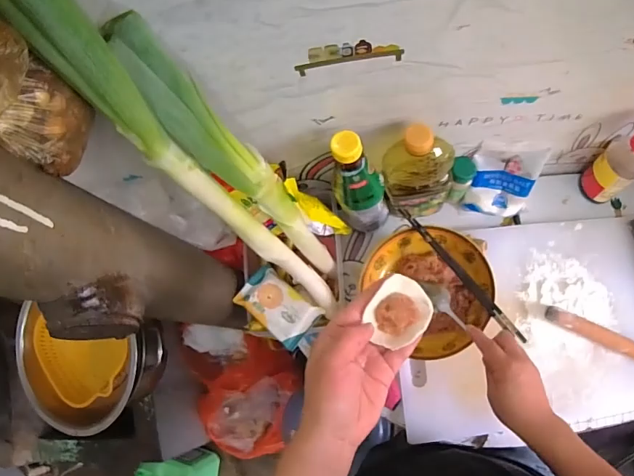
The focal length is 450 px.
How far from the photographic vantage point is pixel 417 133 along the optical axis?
0.487 metres

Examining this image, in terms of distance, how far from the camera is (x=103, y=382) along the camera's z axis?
2.658 ft

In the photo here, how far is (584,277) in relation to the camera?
61.9 cm

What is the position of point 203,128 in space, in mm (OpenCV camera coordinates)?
(-102, -100, 387)

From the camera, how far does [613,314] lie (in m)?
0.594

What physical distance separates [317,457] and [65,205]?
26.7 cm

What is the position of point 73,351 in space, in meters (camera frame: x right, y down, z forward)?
(-0.550, 0.223, 0.871)

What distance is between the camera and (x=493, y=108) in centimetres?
49.0

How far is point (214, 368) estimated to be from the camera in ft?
3.925

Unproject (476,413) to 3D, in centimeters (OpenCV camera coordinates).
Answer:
(24.3, 26.4, 61.7)

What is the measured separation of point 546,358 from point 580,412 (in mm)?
116

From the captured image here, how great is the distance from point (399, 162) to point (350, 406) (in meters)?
0.323

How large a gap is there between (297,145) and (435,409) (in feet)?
1.401

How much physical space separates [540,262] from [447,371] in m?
0.228

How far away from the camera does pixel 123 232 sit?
1.256 ft

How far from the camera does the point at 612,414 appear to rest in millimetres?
564

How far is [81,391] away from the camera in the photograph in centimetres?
78.7
